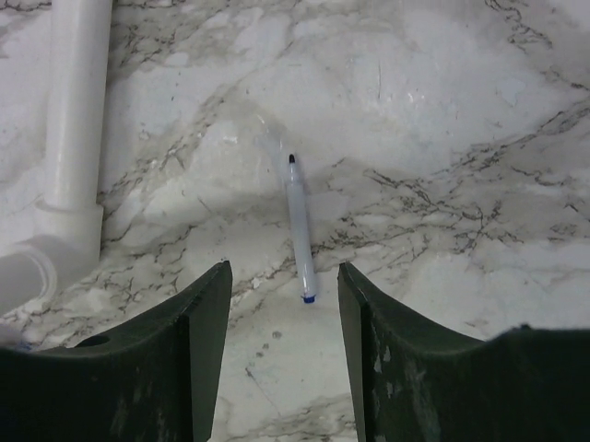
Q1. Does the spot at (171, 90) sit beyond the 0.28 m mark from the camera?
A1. no

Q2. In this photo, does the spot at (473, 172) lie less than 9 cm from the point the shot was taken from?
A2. no

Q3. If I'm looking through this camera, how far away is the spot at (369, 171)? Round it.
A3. 20 cm

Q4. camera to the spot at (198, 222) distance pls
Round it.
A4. 22 cm

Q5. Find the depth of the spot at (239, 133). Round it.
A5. 20 cm

